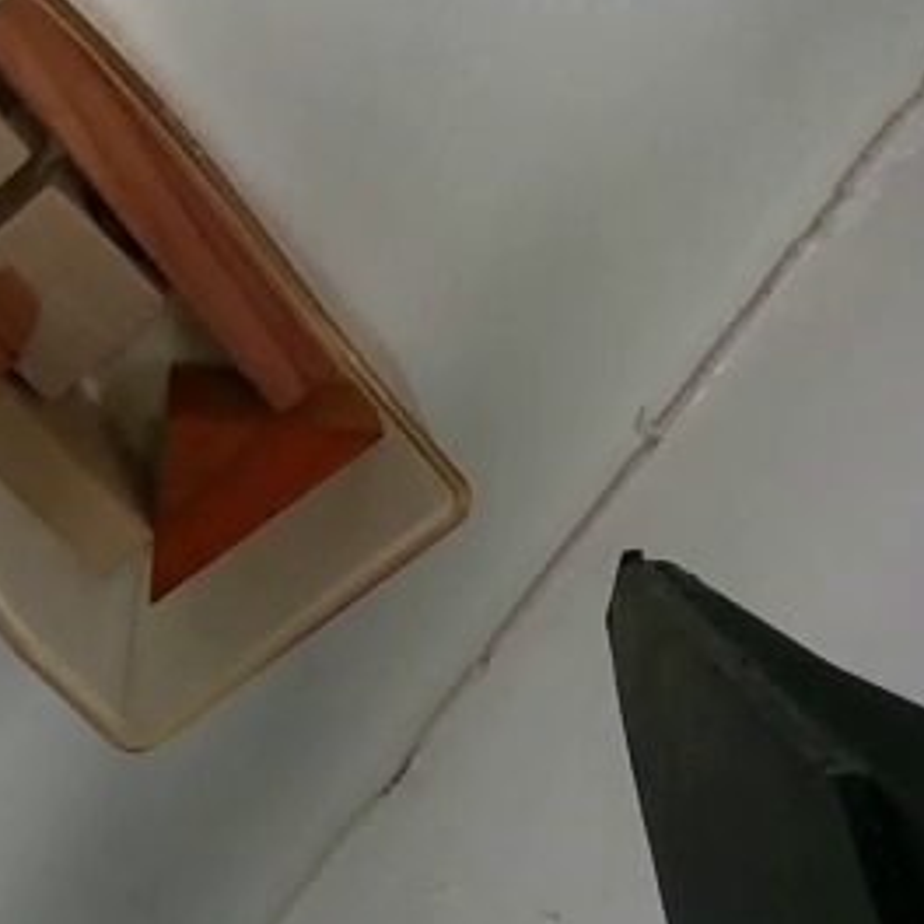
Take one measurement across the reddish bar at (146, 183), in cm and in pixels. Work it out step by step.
Physical span ≈ 8.7 cm
Endpoints: (4, 6), (314, 390)
Span in pixels = √((314 − 4)² + (390 − 6)²) = 494 px
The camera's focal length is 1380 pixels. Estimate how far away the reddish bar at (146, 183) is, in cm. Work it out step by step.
Depth = focal length × physical span ÷ span in pixels = 1380 × 8.7 ÷ 494 = 24.3 cm
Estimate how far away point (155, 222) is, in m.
0.246
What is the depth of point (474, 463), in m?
0.304
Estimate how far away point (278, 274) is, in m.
0.256
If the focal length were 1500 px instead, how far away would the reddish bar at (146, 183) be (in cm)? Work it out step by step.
Depth = focal length × physical span ÷ span in pixels = 1500 × 8.7 ÷ 494 = 26.4 cm
